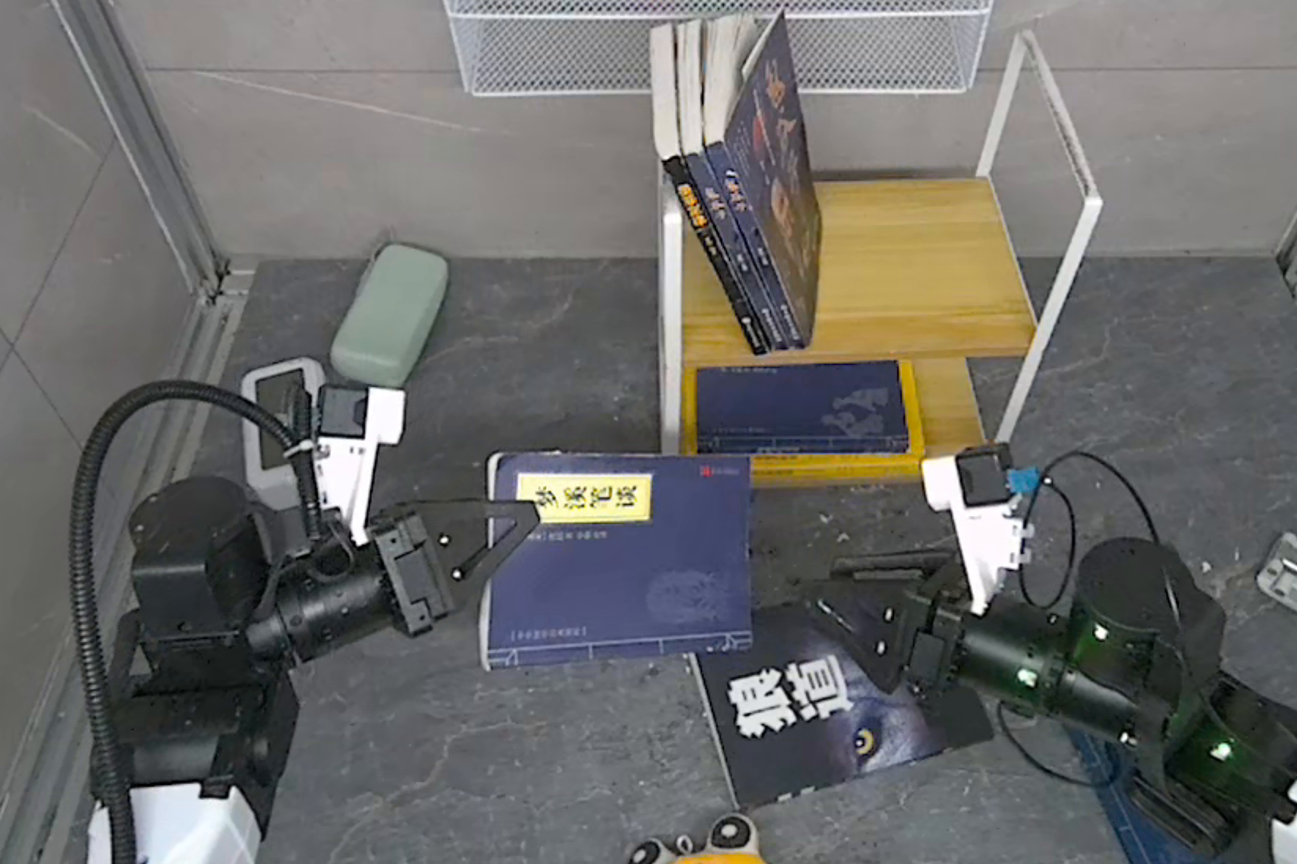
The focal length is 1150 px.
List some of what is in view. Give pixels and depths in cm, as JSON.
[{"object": "black upright book on shelf", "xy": [663, 62], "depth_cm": 79.1}]
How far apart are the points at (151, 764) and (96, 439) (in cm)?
15.5
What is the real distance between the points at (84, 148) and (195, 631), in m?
0.671
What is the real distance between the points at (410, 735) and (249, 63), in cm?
64.0
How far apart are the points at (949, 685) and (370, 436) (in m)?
0.360
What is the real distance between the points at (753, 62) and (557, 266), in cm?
49.7
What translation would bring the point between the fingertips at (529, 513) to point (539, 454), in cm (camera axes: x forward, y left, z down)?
0.0, -0.6, -3.7
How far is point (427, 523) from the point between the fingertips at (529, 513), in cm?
7.2
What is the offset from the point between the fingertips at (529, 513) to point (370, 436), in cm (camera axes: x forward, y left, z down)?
-5.3, 8.3, -5.1
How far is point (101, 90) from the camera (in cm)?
106.0
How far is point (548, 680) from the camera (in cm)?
93.6
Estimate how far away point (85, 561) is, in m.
0.530
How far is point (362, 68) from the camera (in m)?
1.081
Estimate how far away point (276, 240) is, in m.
1.234
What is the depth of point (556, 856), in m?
0.844
